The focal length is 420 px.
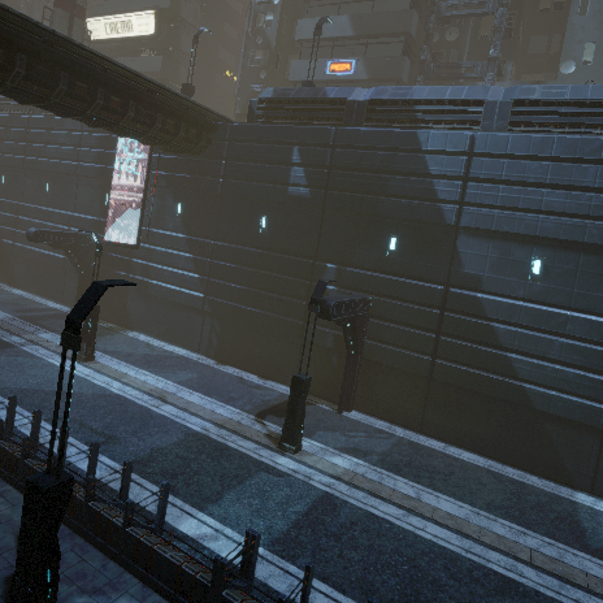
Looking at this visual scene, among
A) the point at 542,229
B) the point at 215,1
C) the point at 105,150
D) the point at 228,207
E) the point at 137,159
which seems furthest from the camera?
the point at 215,1

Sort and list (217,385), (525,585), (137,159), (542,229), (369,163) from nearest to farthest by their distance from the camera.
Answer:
(525,585) → (542,229) → (369,163) → (217,385) → (137,159)

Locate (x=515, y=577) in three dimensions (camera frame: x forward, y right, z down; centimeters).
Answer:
(970, 500, 635)

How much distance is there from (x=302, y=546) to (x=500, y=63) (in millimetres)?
30684

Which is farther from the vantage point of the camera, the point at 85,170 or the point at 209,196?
the point at 85,170

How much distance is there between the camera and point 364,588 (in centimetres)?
905

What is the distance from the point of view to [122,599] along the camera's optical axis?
8.35 m

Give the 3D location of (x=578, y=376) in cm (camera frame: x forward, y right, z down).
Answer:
(1336, 942, 251)

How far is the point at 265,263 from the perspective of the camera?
65.5 feet

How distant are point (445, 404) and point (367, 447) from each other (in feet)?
11.8

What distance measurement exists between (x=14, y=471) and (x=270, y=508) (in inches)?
240

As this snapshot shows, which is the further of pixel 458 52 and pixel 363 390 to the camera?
pixel 458 52

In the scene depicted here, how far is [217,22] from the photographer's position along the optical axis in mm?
43610

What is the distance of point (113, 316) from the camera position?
26.2m

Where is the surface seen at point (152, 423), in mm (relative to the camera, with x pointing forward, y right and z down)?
(14858, -4815, 3943)

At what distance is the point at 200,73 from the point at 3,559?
149 ft

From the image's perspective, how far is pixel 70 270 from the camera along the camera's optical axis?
91.6ft

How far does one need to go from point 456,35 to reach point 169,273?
961 inches

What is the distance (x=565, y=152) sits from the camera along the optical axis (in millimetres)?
13044

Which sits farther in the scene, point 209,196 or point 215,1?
point 215,1

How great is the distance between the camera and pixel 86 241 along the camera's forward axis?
25729mm

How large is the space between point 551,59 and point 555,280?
23.2 meters

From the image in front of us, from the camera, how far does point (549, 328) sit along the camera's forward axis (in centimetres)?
1373
